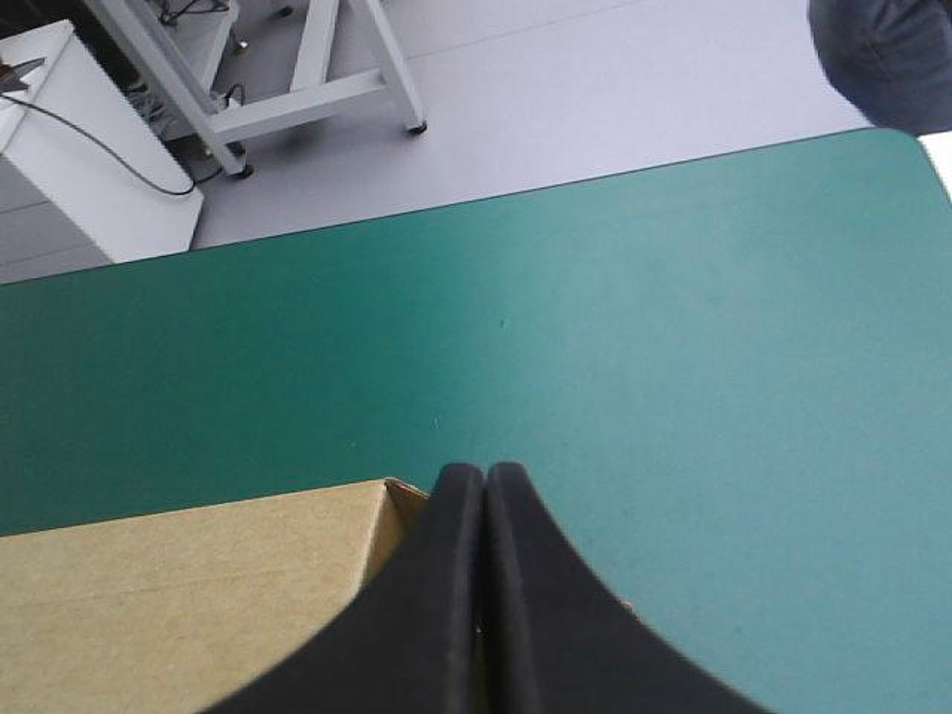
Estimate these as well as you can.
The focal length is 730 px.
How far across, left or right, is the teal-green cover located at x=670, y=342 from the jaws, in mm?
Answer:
right: 128 mm
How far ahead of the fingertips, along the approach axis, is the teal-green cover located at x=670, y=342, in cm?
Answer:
35.1 cm
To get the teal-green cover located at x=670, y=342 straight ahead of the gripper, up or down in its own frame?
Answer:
down
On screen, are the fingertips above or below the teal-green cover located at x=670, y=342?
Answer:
below
